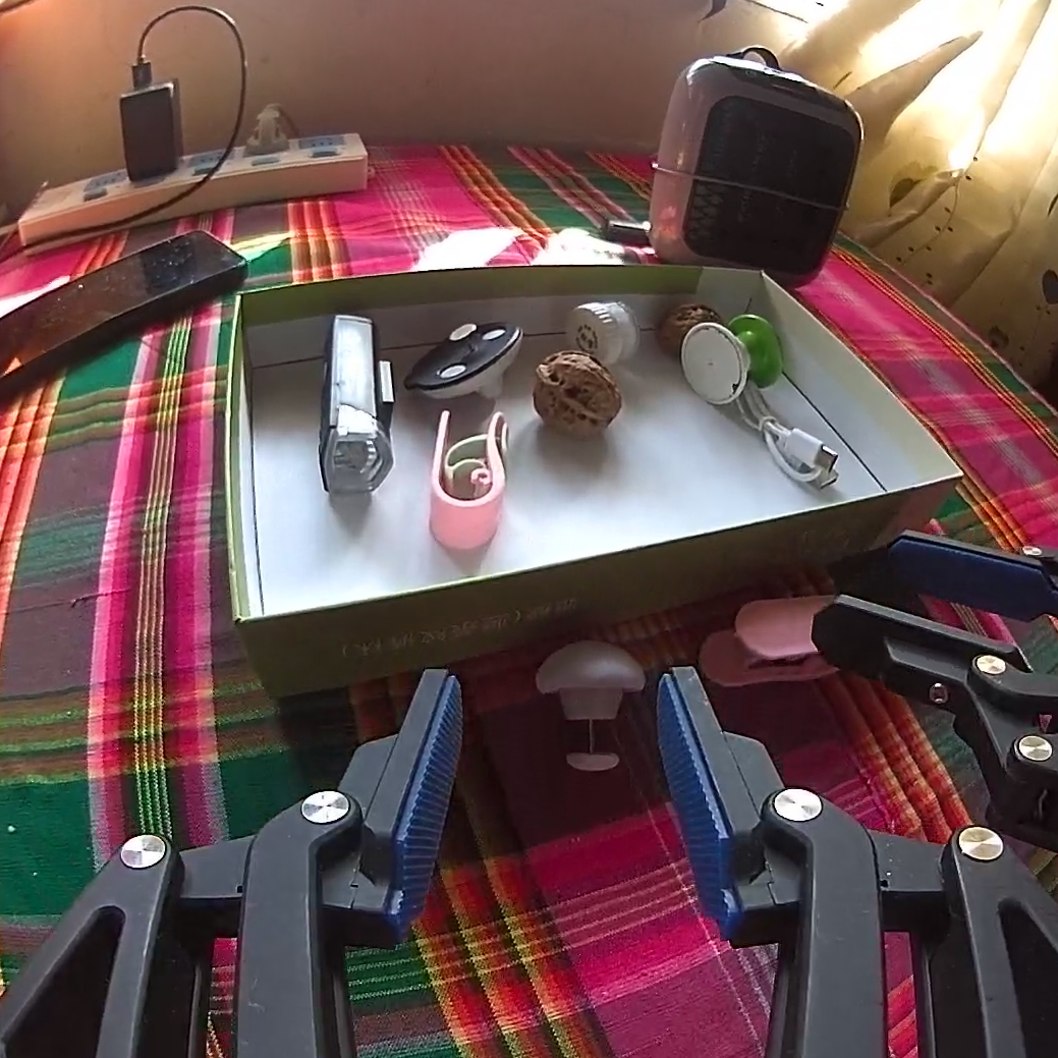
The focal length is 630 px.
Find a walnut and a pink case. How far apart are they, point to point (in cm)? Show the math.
Walnut: pixel (575, 390), depth ≈ 21.0 cm
Pink case: pixel (761, 645), depth ≈ 15.3 cm
Difference in the image plane ≈ 8.9 cm
Depth difference = 21.0 − 15.3 = 5.7 cm
Distance = √(difference in the image plane² + depth difference²) = √(8.9² + 5.7²) = 10.6 cm
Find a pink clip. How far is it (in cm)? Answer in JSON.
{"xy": [465, 487], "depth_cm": 18.8}
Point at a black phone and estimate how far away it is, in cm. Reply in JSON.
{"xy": [99, 314], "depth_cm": 22.2}
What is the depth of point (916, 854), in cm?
6.8
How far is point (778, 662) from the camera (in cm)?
15.7
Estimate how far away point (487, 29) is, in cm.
41.7
